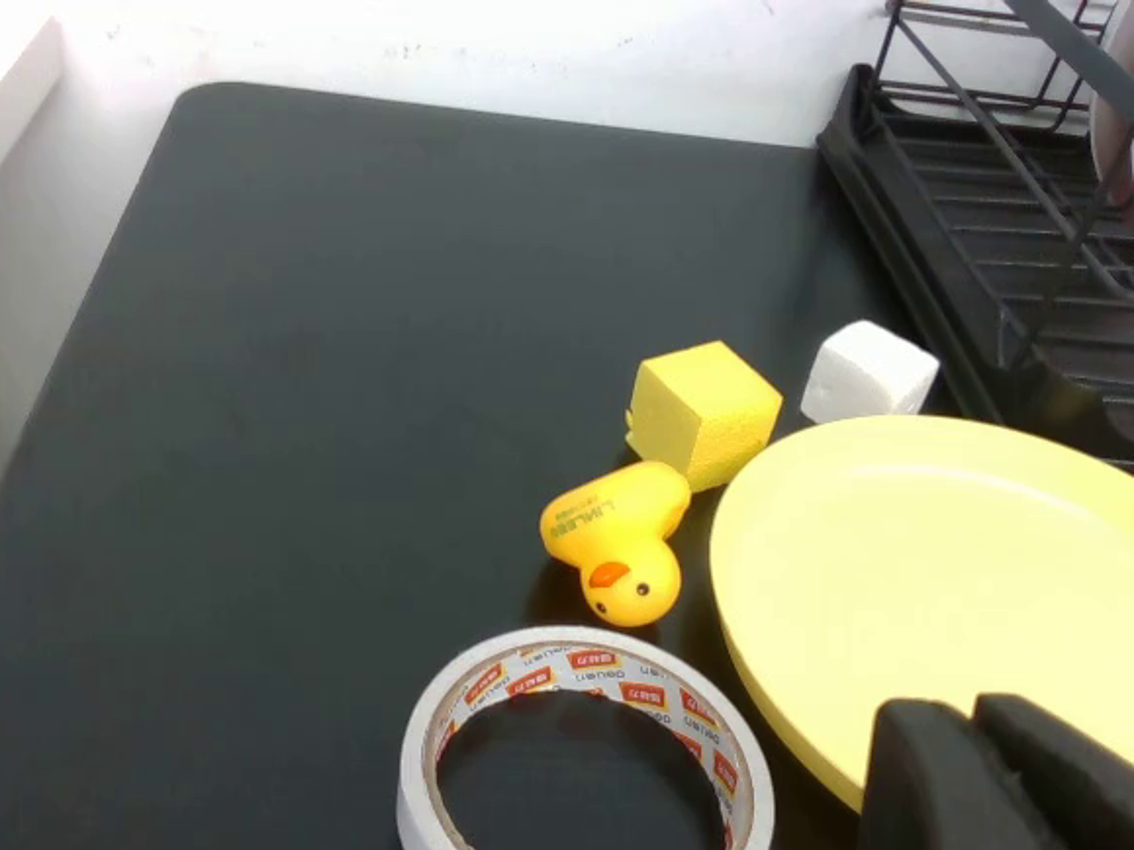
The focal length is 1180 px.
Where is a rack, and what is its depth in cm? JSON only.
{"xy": [984, 204], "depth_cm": 59.8}
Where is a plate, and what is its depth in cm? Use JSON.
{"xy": [945, 559], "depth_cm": 39.2}
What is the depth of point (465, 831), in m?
0.293
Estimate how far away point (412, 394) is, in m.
0.431
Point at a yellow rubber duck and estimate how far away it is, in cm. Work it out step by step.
Location: (610, 527)
Opposite edges: (601, 479), (659, 616)
Span in pixels = √((659 - 601)² + (616 - 479)²) = 149 px
True span ≈ 4.5 cm
Distance = focal length · true span / span in pixels = 1180 · 4.5 / 149 = 35.6 cm
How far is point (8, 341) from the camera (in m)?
0.732
